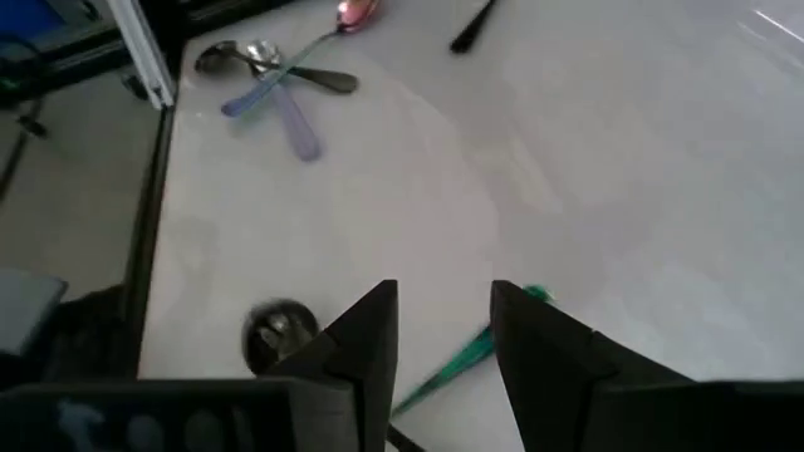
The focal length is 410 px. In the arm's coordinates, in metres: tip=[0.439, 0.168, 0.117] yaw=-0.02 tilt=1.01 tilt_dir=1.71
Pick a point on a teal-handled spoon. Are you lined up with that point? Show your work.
Teal-handled spoon: at (467, 357)
Going straight down, the gripper lands at: (489, 399)
Offset right in the picture: about -0.008 m
Offset up in the picture: about 0.021 m
Picture right, in the arm's axes = (cos(yaw), sin(yaw)) = (cos(-0.02), sin(-0.02)) = (1.000, -0.020)
Picture up, in the arm's axes = (-sin(yaw), cos(yaw)) = (0.020, 1.000)
Move = offset right * picture right + offset up * picture up = -0.008 * (1.000, -0.020) + 0.021 * (0.020, 1.000) = (-0.008, 0.021) m
New position = tip + move = (0.439, 0.168) + (-0.008, 0.021) = (0.431, 0.189) m
Distance to move = sqrt((-0.008)^2 + 0.021^2) = 0.022 m
Lined up (within 0.02 m)? 0.022 >= 0.02, so no
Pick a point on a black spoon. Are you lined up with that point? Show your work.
Black spoon: at (279, 329)
Going straight down, the gripper lands at: (489, 399)
Offset right in the picture: about -0.109 m
Offset up in the picture: about 0.039 m
Picture right, in the arm's axes = (cos(yaw), sin(yaw)) = (cos(-0.02), sin(-0.02)) = (1.000, -0.020)
Picture up, in the arm's axes = (-sin(yaw), cos(yaw)) = (0.020, 1.000)
Move = offset right * picture right + offset up * picture up = -0.109 * (1.000, -0.020) + 0.039 * (0.020, 1.000) = (-0.108, 0.041) m
New position = tip + move = (0.439, 0.168) + (-0.108, 0.041) = (0.331, 0.209) m
Distance to move = sqrt((-0.108)^2 + 0.041^2) = 0.116 m
Lined up (within 0.02 m)? 0.116 >= 0.02, so no
